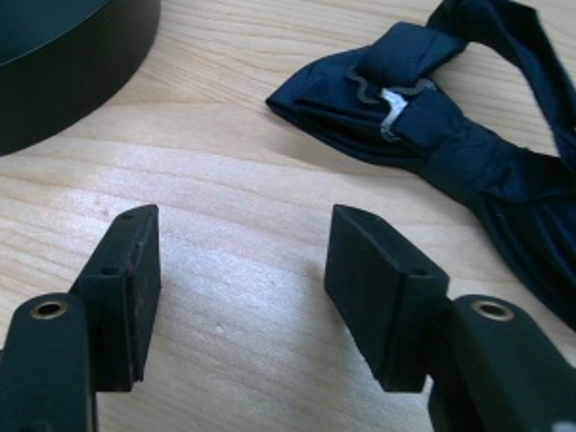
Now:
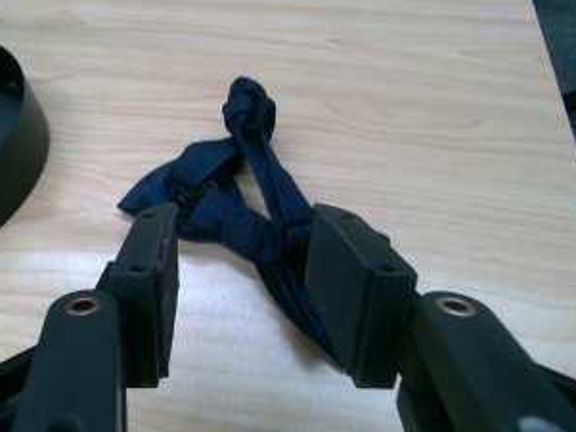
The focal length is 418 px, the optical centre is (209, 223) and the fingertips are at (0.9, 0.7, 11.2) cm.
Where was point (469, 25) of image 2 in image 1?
out of view
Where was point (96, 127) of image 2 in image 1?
[222, 1]
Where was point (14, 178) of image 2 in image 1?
[115, 47]
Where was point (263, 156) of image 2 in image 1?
[536, 47]
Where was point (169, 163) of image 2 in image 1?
[354, 50]
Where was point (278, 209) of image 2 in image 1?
[571, 123]
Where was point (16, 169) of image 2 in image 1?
[118, 35]
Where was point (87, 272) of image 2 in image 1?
[223, 181]
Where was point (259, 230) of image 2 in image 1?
[502, 155]
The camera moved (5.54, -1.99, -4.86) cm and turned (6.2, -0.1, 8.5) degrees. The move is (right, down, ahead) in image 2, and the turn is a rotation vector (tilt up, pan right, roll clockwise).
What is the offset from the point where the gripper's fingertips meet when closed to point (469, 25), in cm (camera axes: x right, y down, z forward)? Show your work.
Same point in image 1: out of view, so can't triangulate
Depth ≈ 25.6 cm
Right of the camera ≈ 16.1 cm
Down from the camera ≈ -12.3 cm
Offset = (right, down, depth) - fingertips = (16.1, -12.3, 25.6) - (0.9, 0.7, 11.2) = (15.2, -13.0, 14.4) cm
If I closed now, would that point be between the fingertips? no
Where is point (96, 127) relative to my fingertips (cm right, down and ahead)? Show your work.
Same point in image 1: (222, 1)
Lens distortion: small
Corrected for the turn = (222, 1) rotated by (-6.2, 0.1, -8.5) degrees = (194, 56)
Disparity in x = 194 - 96 = 98 px
Pixels from centre = 194 - 209 = -15 px
Depth = (focal length * move right - pixels from centre * move ahead) / disparity = (418 * 5.54 - (-15) * (-4.86)) / 98 = (2315.72 - 72.9) / 98 = 2242.82 / 98 = 22.9 cm
Right of the camera = (x - centre x) * depth / focal length = (96 - 209) * 22.9 / 418 = -6.2 cm
Down from the camera = (y - centre y) * depth / focal length = (127 - 223) * 22.9 / 418 = -5.3 cm
Offset = (right, down, depth) - fingertips = (-6.2, -5.3, 22.9) - (0.9, 0.7, 11.2) = (-7.1, -6.0, 11.7) cm
If I closed now, would that point be between the fingertips? no
